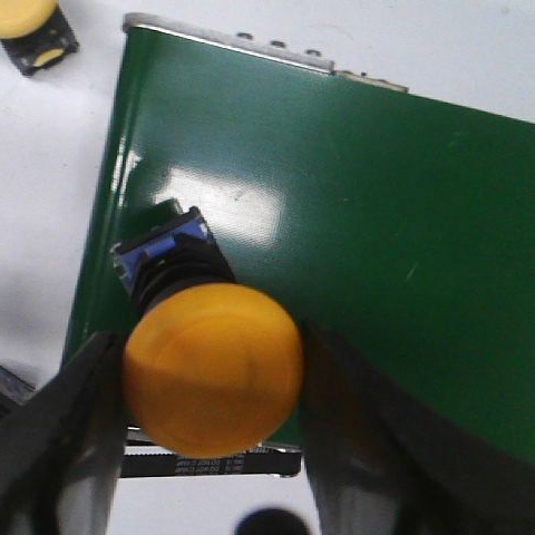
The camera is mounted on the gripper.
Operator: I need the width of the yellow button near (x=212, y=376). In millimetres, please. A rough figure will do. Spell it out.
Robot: thirty-eight millimetres
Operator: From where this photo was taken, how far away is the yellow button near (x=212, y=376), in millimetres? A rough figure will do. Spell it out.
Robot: one hundred twelve millimetres
